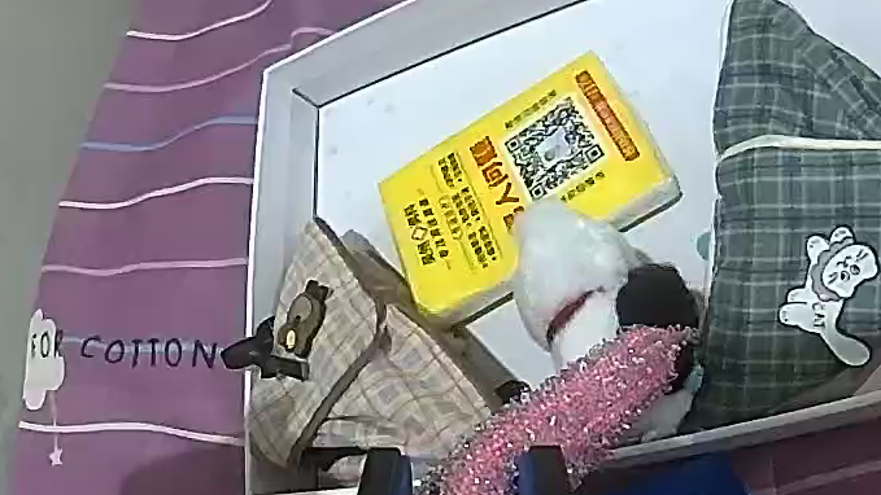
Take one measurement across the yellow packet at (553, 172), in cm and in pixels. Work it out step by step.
Real size ≈ 10.0 cm
Edge pixels: (401, 263), (640, 121)
Size in pixels = √((640 − 401)² + (263 − 121)²) = 278 px
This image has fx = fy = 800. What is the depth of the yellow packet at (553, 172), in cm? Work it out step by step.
Depth = focal length × real size / size in pixels = 800 × 10.0 / 278 = 28.8 cm
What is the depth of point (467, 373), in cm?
24.8
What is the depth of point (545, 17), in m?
0.33
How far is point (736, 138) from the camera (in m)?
0.21
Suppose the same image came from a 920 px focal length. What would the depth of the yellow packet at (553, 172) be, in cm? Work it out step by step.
Depth = focal length × real size / size in pixels = 920 × 10.0 / 278 = 33.1 cm
